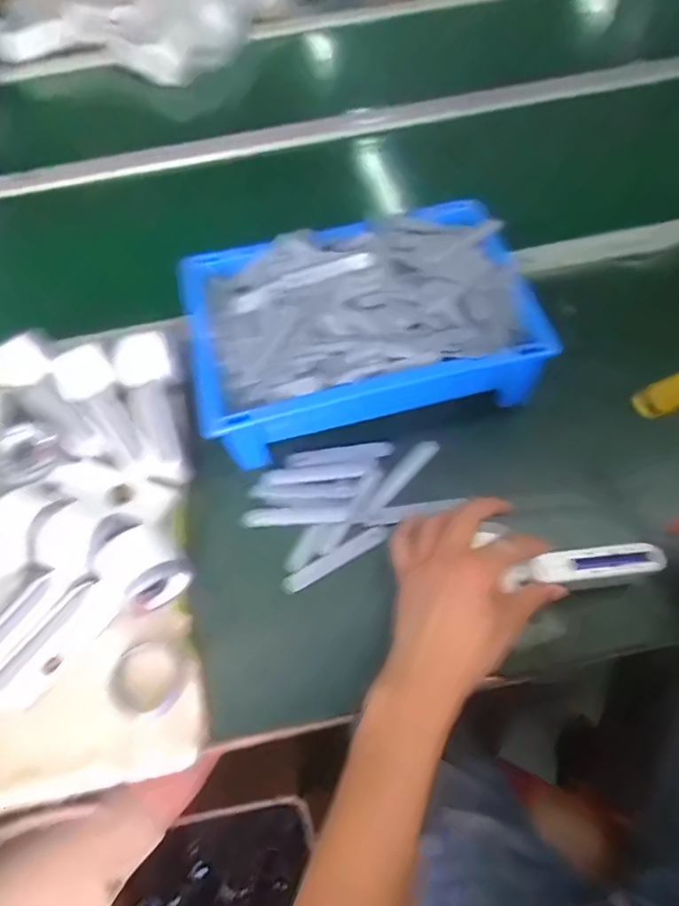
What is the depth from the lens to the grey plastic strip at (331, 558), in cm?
48.5
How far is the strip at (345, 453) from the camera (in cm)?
53.4
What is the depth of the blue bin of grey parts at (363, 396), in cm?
54.2
